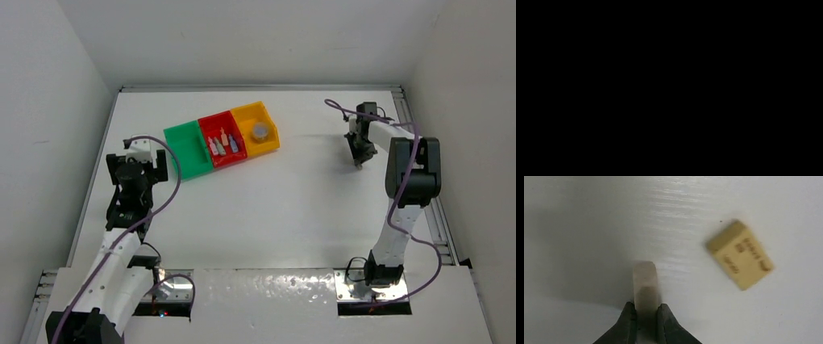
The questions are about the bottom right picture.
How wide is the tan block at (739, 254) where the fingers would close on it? 2.3 centimetres
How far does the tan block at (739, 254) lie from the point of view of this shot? 13.1 centimetres
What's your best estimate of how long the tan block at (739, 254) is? 3.5 centimetres
